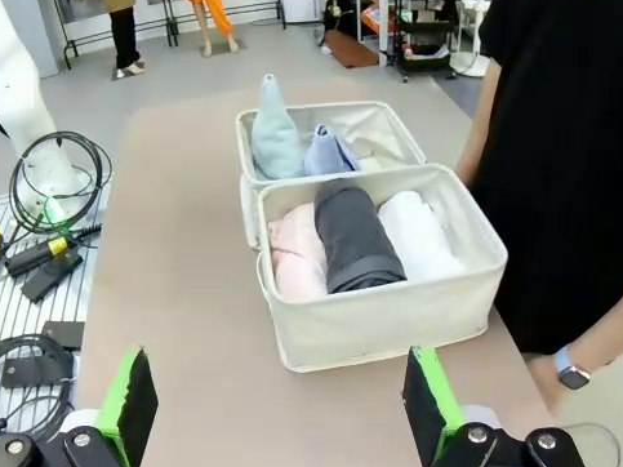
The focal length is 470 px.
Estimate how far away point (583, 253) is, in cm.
48.6
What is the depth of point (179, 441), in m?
0.51
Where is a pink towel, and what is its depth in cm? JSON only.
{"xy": [299, 257], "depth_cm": 61.0}
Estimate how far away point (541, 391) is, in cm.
53.9
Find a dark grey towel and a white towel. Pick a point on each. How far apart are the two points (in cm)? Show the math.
Dark grey towel: at (363, 259), depth: about 52.2 cm
White towel: at (414, 230), depth: about 63.5 cm
Offset in the image plane: about 9.8 cm
Depth offset = 63.5 - 52.2 = 11.3 cm
Total distance = sqrt(offset in the image plane^2 + depth offset^2) = sqrt(9.8^2 + 11.3^2) = 15.0 cm
